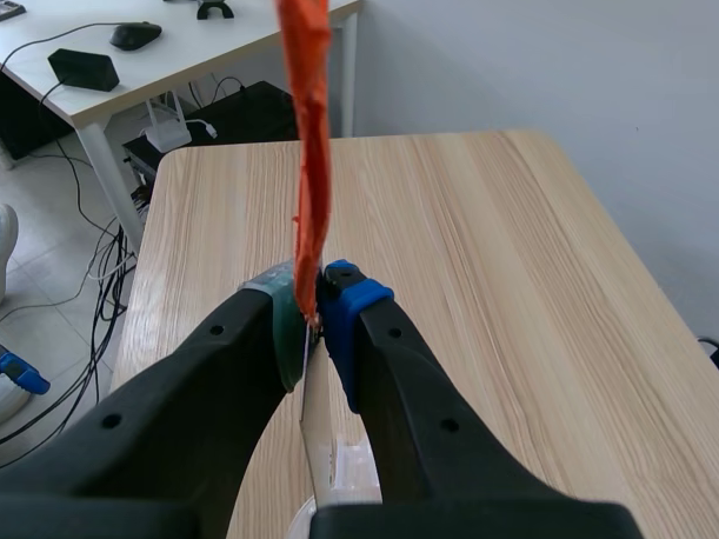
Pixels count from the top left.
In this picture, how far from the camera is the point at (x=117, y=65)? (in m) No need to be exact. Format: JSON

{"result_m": 0.84}

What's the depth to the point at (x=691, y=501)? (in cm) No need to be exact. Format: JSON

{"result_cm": 38}

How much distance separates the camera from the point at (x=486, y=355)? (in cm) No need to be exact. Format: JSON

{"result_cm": 47}

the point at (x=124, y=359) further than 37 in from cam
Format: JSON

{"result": false}

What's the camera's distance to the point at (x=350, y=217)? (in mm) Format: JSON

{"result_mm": 594}

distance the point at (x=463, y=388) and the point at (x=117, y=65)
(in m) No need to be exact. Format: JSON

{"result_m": 0.83}

